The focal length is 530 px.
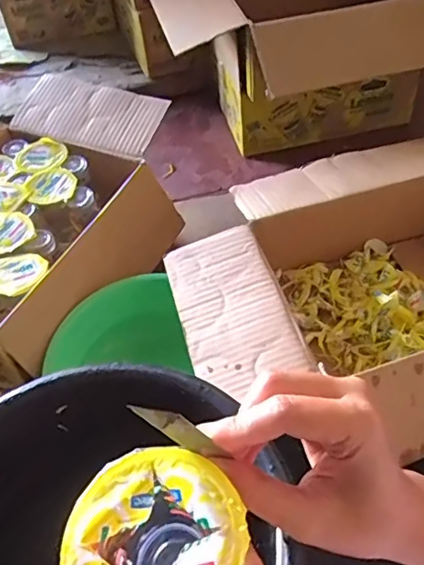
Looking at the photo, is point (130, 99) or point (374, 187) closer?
point (374, 187)

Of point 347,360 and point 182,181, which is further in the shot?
point 182,181

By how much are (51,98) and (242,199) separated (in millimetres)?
365

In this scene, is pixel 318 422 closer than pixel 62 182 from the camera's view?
Yes

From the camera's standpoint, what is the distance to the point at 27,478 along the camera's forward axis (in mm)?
466

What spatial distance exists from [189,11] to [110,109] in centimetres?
19.9

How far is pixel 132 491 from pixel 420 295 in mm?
585

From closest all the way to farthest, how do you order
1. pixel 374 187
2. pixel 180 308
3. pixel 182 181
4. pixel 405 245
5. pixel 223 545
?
pixel 223 545
pixel 180 308
pixel 374 187
pixel 405 245
pixel 182 181

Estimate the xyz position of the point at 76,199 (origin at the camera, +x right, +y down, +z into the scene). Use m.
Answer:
(-0.185, -0.114, 0.737)

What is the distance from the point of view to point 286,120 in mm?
913

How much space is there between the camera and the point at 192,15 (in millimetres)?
811

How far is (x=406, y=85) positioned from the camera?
886 millimetres

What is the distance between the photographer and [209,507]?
9.02 inches

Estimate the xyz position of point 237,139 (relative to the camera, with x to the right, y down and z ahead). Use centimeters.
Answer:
(4.8, -26.7, 97.8)

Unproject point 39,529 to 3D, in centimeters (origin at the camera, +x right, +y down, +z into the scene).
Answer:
(-14.3, 20.5, 46.4)

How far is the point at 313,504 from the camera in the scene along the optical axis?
23.5 centimetres

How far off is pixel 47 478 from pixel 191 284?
10.24 inches

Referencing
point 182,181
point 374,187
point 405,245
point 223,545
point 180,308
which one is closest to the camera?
point 223,545

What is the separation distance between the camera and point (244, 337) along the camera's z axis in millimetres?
582

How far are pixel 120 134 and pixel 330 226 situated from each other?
1.155 feet

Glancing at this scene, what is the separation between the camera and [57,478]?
479 mm

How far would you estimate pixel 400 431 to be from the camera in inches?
21.92

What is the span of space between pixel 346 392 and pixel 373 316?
1.534 feet
